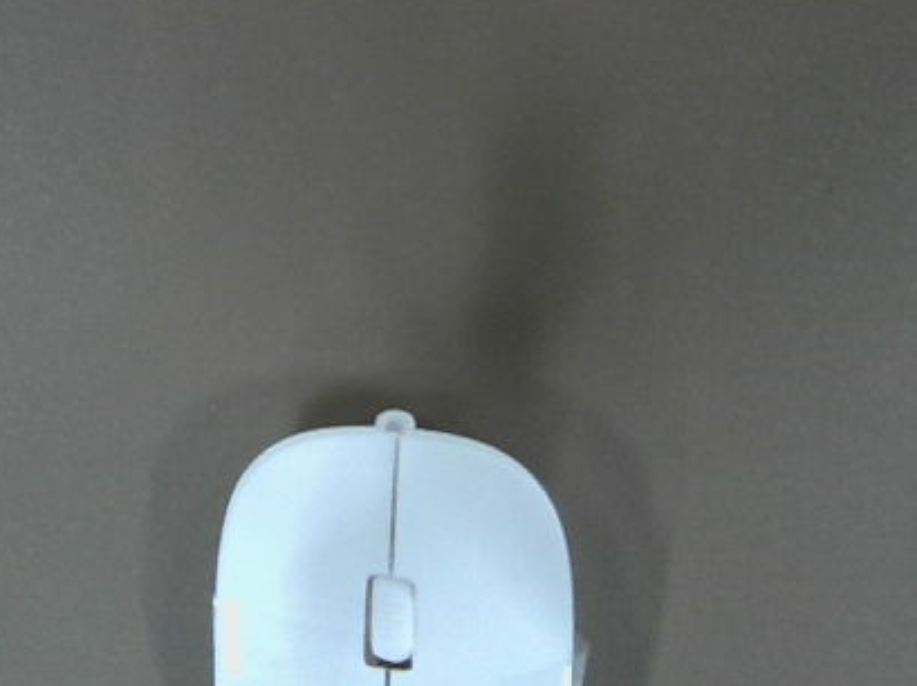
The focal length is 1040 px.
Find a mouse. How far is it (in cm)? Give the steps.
Pixel: (395, 619)
Edge pixels: (216, 585), (570, 585)
Size in the image = 570 - 216 = 354 px
Real size ≈ 5.6 cm
Depth = focal length × real size / size in the image = 1040 × 5.6 / 354 = 16.5 cm
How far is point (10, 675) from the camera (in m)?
0.214
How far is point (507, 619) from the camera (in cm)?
16.0
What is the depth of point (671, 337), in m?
0.162
